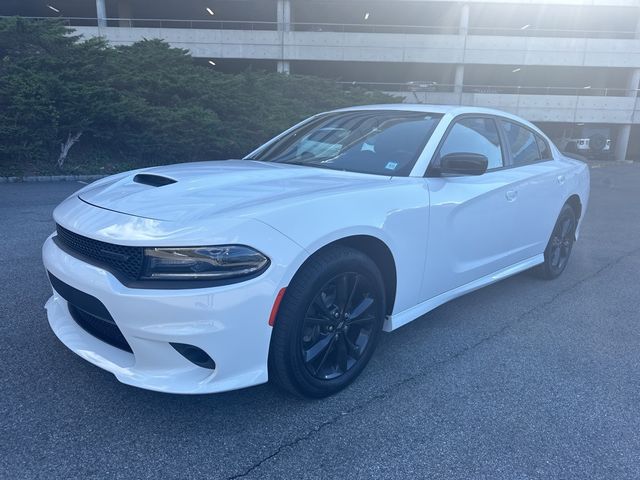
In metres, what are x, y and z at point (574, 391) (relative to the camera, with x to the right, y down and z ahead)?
(1.45, 0.86, 2.70)

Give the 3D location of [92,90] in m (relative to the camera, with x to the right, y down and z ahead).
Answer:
(-5.33, -3.50, 11.09)

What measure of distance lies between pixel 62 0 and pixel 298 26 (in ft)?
41.4

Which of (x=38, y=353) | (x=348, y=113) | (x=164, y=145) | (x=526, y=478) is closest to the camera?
(x=526, y=478)

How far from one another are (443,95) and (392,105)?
2313 centimetres

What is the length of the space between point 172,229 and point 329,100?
54.1 ft

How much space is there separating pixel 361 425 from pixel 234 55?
24728 millimetres

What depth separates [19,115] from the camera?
10273mm

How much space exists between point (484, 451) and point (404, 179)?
155 cm

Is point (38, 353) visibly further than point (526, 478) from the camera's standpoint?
Yes

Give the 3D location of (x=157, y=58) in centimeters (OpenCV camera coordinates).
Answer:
(-464, -518, 1350)

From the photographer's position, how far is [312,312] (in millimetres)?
2395

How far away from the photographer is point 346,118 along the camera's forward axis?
3.80 meters

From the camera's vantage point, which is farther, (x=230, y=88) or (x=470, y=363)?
(x=230, y=88)

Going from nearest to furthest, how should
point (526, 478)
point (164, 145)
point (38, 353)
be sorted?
point (526, 478), point (38, 353), point (164, 145)

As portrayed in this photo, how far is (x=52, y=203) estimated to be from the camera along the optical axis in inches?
306

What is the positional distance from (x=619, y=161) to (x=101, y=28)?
92.6 feet

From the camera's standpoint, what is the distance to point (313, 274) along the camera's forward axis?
2.29 metres

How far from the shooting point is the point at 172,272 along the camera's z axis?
6.73ft

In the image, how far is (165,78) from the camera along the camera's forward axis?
13094 mm

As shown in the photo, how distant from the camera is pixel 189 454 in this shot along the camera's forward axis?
6.84 feet

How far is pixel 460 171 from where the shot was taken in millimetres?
2963
